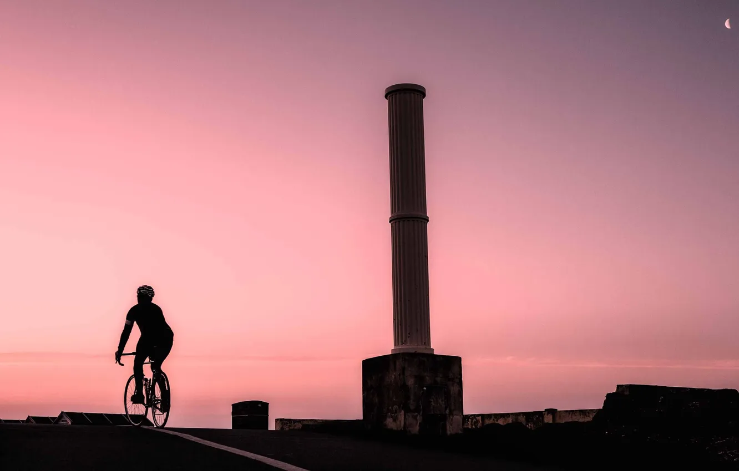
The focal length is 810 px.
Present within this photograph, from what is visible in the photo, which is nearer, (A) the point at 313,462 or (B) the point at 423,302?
(A) the point at 313,462

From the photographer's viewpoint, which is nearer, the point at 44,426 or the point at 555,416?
the point at 44,426

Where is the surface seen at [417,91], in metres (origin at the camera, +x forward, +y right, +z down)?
(14.17, 0.84, -2.53)

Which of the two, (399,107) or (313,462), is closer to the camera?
(313,462)

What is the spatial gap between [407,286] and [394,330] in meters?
0.76

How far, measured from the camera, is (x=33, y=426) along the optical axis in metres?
11.2

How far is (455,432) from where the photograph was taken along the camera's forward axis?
12570mm

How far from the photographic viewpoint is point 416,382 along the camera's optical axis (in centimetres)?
1219

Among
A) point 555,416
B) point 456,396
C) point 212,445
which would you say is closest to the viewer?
point 212,445

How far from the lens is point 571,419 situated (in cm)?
1698

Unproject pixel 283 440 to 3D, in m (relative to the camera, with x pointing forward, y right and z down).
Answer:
(9.57, -1.02, 2.44)

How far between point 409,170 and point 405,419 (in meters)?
4.21

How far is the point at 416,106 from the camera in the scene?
14.1 meters

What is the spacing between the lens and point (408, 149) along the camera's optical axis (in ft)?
45.4

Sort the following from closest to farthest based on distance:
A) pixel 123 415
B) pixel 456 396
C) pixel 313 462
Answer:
1. pixel 313 462
2. pixel 456 396
3. pixel 123 415

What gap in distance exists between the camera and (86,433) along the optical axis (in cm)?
998

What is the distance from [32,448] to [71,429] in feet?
10.2

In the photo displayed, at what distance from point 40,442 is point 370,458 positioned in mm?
3553

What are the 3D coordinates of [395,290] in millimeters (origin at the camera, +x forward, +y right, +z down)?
(13508, 442, 916)

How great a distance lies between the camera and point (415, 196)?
44.8ft

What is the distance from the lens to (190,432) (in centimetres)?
1073

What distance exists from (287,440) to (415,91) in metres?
6.99

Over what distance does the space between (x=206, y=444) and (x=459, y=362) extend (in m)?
5.25
